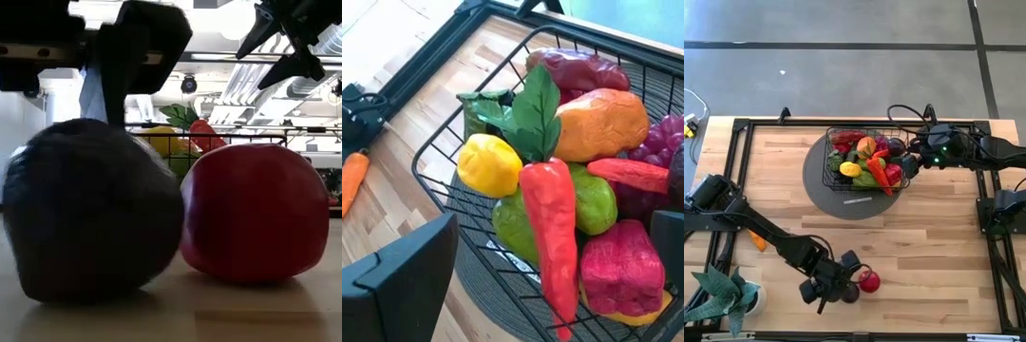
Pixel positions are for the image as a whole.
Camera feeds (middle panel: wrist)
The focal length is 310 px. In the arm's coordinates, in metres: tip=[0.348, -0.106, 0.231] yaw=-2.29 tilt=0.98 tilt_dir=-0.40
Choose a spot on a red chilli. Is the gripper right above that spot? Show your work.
Red chilli: pixel (549, 228)
Going straight down, the gripper lands at: (624, 291)
Gap right in the image ~ -0.039 m
Gap up in the image ~ 0.039 m
Image right, in the arm's axes = (cos(yaw), sin(yaw)) = (cos(-2.29), sin(-2.29)) = (-0.659, -0.752)
Image up, in the arm's axes = (-sin(yaw), cos(yaw)) = (0.752, -0.659)
Move = gap right * image right + gap up * image up = -0.039 * (-0.659, -0.752) + 0.039 * (0.752, -0.659) = (0.055, 0.004) m
Goal = tip + move = (0.348, -0.106) + (0.055, 0.004) = (0.403, -0.102) m
Length of the move = sqrt(0.055**2 + 0.004**2) = 0.055 m
Lined up (within 0.02 m)? 0.055 >= 0.02, so no
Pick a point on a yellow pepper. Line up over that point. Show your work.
Yellow pepper: pixel (488, 163)
Going straight down, the gripper lands at: (624, 291)
Gap right in the image ~ -0.087 m
Gap up in the image ~ 0.101 m
Image right, in the arm's axes = (cos(yaw), sin(yaw)) = (cos(-2.29), sin(-2.29)) = (-0.659, -0.752)
Image up, in the arm's axes = (-sin(yaw), cos(yaw)) = (0.752, -0.659)
Move = gap right * image right + gap up * image up = -0.087 * (-0.659, -0.752) + 0.101 * (0.752, -0.659) = (0.133, -0.001) m
Goal = tip + move = (0.348, -0.106) + (0.133, -0.001) = (0.481, -0.107) m
Length of the move = sqrt(0.133**2 + (-0.001)**2) = 0.133 m
Already lined up (within 0.02 m)? 0.133 >= 0.02, so no
